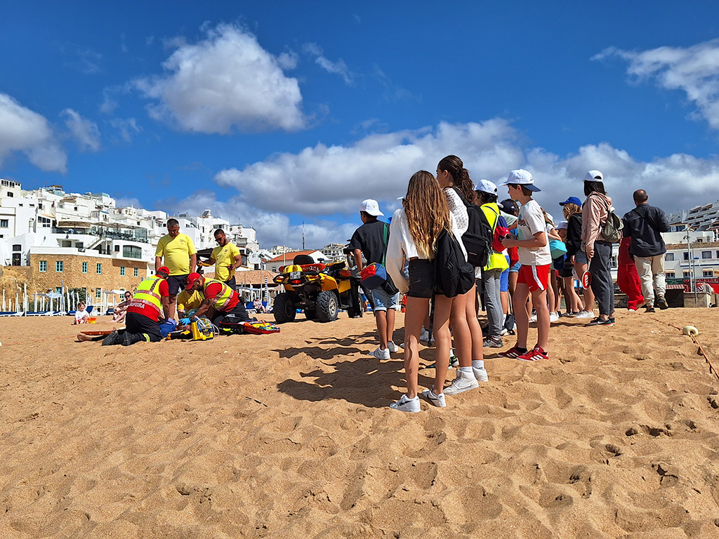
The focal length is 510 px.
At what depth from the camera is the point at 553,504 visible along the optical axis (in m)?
2.27

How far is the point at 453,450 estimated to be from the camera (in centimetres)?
281

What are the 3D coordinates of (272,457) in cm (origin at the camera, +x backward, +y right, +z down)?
(-299, -51, 111)

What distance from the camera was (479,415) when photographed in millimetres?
3299

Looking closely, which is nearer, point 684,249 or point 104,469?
point 104,469

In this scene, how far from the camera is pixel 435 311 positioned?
11.3 ft

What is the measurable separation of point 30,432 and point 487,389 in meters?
3.49

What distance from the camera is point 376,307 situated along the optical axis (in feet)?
16.2

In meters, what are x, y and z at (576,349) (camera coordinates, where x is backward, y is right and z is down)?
(-4.44, 1.90, 0.70)

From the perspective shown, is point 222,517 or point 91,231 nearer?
point 222,517

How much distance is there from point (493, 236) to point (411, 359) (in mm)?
1840

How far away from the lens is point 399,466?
2.73 meters

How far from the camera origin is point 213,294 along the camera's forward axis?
7152 mm

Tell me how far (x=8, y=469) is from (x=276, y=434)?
177 cm

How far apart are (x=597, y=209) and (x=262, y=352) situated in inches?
156

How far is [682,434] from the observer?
2.82 meters

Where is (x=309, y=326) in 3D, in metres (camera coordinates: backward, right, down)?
(-8.40, -0.83, 0.95)

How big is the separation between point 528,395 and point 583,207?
9.78ft

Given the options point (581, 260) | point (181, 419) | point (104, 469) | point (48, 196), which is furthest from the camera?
point (48, 196)

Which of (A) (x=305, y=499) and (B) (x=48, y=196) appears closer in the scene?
(A) (x=305, y=499)

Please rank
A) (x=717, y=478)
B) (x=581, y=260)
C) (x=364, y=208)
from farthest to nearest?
(x=581, y=260) → (x=364, y=208) → (x=717, y=478)

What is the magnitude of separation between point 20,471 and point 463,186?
378 cm

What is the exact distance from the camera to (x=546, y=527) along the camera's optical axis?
2.11 metres
